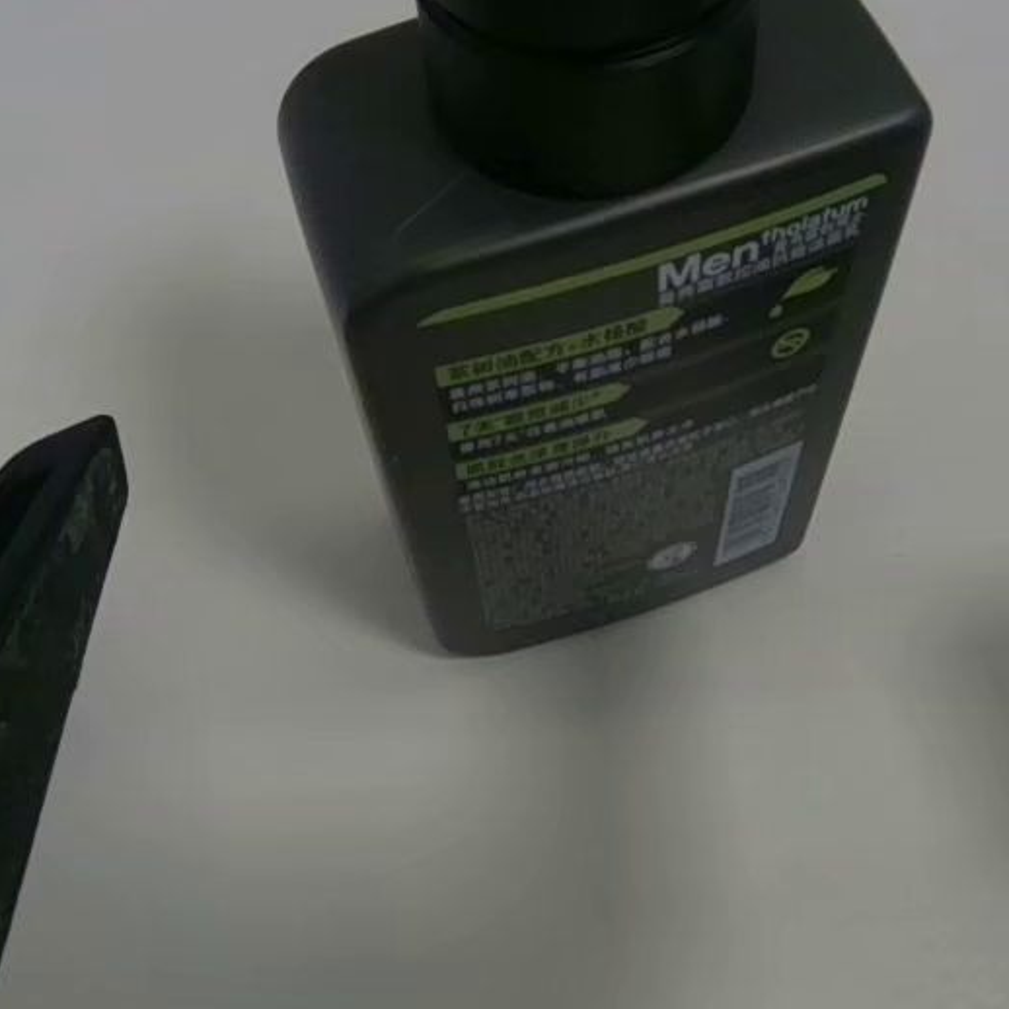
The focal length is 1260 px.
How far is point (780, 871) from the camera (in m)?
0.19
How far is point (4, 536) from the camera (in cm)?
10.2
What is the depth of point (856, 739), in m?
0.20
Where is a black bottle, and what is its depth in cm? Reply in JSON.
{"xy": [604, 154], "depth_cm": 11.6}
